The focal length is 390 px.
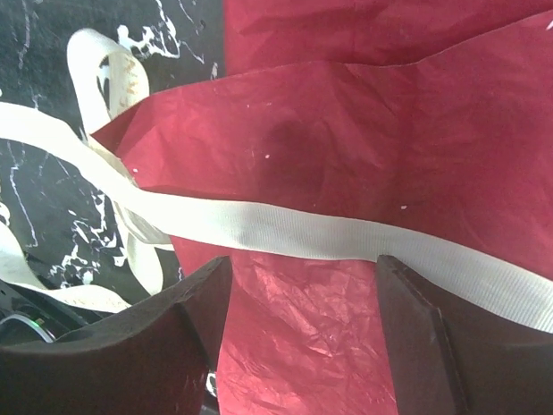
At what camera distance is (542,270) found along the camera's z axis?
12.6 cm

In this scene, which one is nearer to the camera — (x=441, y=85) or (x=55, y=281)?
(x=441, y=85)

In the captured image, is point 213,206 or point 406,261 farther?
point 213,206

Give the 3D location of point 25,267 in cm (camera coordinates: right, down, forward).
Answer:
(-21.0, 5.1, 34.0)

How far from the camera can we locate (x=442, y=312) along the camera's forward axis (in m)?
0.082

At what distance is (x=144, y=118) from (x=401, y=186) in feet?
0.356

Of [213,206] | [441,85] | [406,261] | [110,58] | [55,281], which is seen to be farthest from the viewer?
[55,281]

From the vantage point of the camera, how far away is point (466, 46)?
116 millimetres

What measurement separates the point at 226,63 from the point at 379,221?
86 millimetres

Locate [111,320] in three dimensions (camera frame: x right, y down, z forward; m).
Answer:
(-0.035, 0.024, 0.084)

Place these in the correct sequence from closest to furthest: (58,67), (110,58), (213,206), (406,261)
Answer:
(406,261) < (213,206) < (110,58) < (58,67)

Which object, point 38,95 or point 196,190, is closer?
point 196,190

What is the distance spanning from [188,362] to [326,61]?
103 millimetres

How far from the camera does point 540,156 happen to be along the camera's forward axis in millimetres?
117

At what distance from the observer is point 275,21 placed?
0.453 feet

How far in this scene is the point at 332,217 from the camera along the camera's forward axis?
0.494ft

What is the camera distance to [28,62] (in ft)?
0.736

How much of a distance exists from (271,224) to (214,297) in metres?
0.046

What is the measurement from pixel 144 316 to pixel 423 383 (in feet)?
0.214

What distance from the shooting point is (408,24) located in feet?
0.397

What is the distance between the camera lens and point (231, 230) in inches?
6.63

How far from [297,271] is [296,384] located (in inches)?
2.87

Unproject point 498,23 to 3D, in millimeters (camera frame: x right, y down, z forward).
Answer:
(66, -55, 111)
